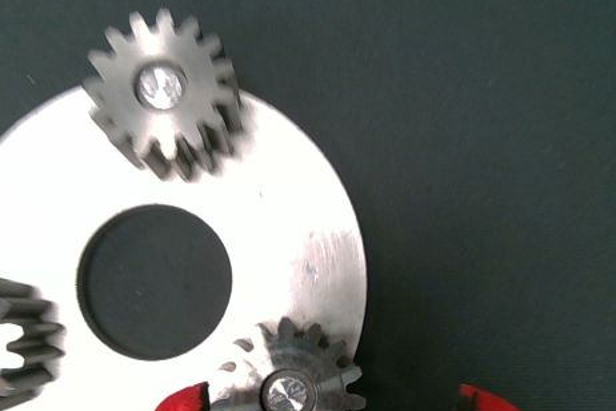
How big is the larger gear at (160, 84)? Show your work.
True span ~ 4.6 cm
Edges: (141, 16), (187, 178)
Apparent span = sqrt((187 - 141)**2 + (178 - 16)**2) = 168 px
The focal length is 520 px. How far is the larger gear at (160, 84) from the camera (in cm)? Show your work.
Distance = focal length * true span / apparent span = 520 * 4.6 / 168 = 14.2 cm
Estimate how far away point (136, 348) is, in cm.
16.6
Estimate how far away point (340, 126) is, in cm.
17.5
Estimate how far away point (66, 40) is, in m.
0.17
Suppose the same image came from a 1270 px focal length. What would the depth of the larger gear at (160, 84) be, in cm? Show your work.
Distance = focal length * true span / apparent span = 1270 * 4.6 / 168 = 34.8 cm
